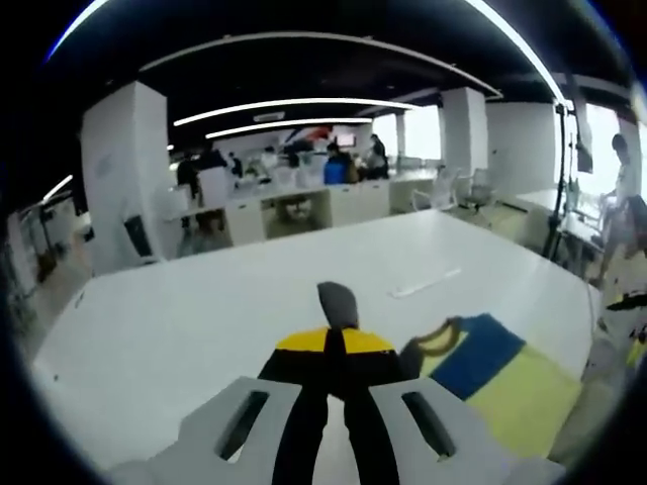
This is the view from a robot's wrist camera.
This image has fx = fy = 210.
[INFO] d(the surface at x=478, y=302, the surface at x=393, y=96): 5993 mm
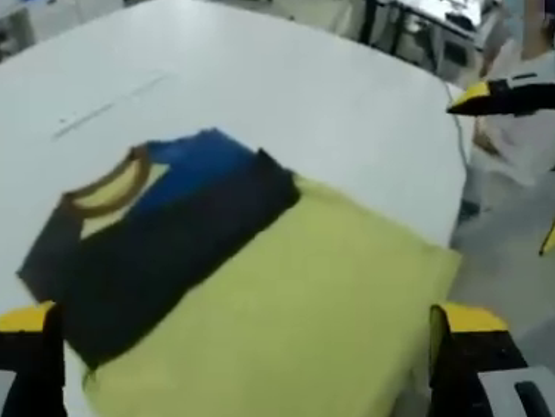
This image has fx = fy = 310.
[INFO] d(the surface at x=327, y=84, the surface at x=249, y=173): 303 mm
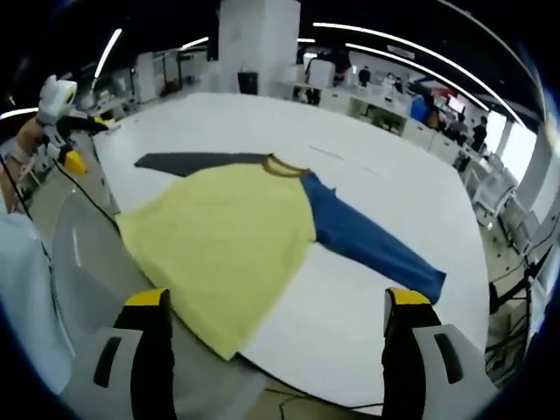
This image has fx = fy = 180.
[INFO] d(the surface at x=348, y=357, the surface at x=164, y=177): 579 mm
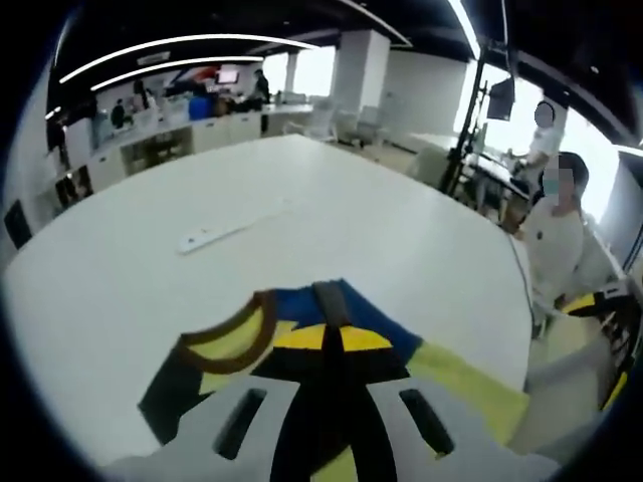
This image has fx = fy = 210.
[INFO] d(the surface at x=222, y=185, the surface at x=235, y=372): 478 mm
